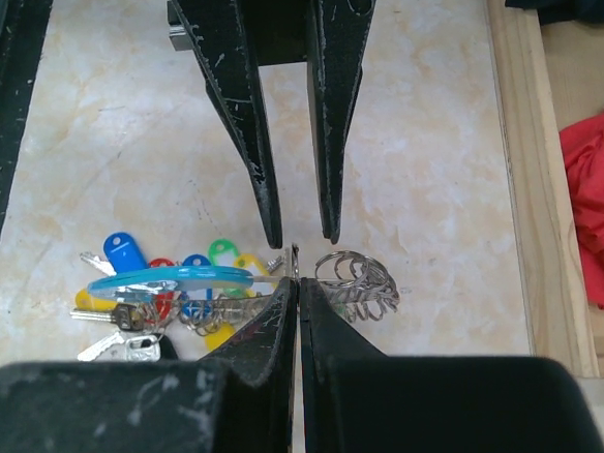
Compute the depth of point 364,243 in camera coordinates. Give it in centimeters.
=> 34.6
Range to point 412,5? Give it in centimeters.
=> 43.0
Report the depth difference of point 170,48 with respect to point 343,32. Give it in centimeters.
=> 24.4
Which lies at a shorter distance from the camera: point 63,302 or point 540,273?
=> point 63,302
